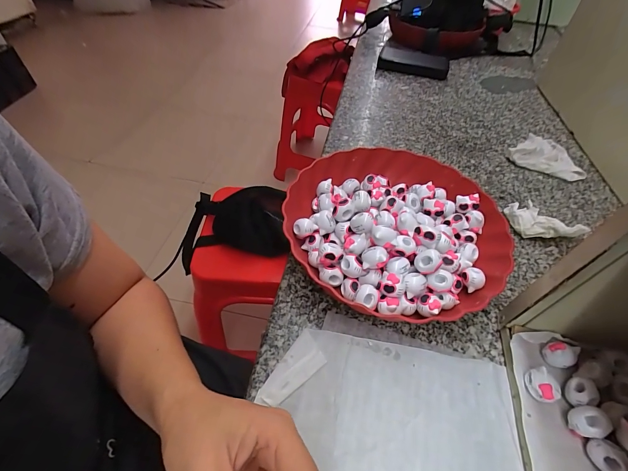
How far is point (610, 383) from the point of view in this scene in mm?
258

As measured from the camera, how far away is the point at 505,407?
266 mm

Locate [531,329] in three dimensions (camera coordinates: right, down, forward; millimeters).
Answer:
(203, 88, 289)

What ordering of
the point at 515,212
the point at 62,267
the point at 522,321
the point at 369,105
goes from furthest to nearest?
1. the point at 369,105
2. the point at 515,212
3. the point at 522,321
4. the point at 62,267

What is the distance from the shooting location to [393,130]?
22.26 inches

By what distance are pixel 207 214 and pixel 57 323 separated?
1.741 ft

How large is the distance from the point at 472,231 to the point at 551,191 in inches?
8.57

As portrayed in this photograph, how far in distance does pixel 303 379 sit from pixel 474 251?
237mm

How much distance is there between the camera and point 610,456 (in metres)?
0.222

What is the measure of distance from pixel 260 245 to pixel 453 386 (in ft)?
1.611

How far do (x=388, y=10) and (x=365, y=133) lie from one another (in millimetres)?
580

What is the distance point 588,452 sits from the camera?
0.758ft

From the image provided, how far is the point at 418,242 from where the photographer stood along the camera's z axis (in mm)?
321

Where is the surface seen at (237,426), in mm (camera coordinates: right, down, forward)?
(-40, 100, 163)

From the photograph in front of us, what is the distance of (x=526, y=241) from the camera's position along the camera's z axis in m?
0.401

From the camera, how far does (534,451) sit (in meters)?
0.236

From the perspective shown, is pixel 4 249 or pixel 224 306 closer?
pixel 4 249

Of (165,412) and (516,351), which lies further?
(516,351)

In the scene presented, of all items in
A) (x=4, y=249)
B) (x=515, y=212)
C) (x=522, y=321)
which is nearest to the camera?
(x=4, y=249)

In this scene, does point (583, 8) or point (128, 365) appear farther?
point (583, 8)

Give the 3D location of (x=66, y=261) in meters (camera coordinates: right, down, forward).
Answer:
(-0.177, 0.019, 0.222)

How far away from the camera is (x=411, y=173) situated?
1.395 ft

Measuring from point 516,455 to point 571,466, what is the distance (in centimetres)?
3.5
